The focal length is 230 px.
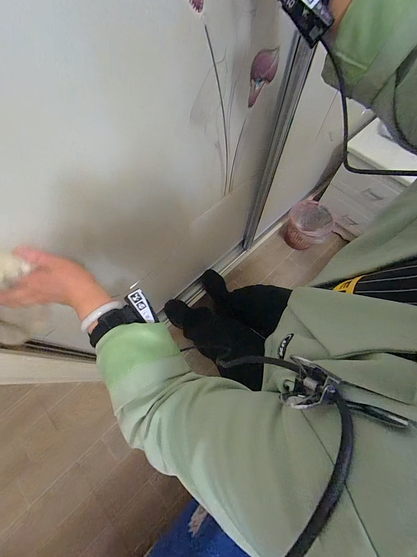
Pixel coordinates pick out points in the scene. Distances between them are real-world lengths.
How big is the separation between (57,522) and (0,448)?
0.38 metres

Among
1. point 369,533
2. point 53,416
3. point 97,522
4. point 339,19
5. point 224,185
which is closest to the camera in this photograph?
point 369,533

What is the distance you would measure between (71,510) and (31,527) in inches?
5.73

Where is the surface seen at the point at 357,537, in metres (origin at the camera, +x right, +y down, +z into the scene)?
(0.058, 0.100, 0.090)

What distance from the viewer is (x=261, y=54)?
0.43 m

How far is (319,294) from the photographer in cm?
27.6

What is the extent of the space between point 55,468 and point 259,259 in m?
1.32

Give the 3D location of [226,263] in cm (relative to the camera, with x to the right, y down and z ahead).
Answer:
(8.7, -7.0, 112.2)

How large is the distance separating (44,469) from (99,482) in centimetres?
23.3

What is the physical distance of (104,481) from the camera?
934 mm

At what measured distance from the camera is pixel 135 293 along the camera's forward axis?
386mm

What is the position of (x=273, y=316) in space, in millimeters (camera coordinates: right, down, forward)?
(294, 171, 1044)

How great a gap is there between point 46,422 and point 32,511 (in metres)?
0.29

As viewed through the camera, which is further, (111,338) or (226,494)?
(111,338)

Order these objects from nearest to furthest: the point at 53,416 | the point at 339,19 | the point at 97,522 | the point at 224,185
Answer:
the point at 339,19 < the point at 224,185 < the point at 97,522 < the point at 53,416

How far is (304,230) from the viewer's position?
4.132ft

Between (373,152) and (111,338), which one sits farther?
(373,152)

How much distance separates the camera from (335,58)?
12.35 inches

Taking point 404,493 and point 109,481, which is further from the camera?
point 109,481

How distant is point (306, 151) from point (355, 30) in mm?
729

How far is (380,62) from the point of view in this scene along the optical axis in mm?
285

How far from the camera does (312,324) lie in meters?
0.24

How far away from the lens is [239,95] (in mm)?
470
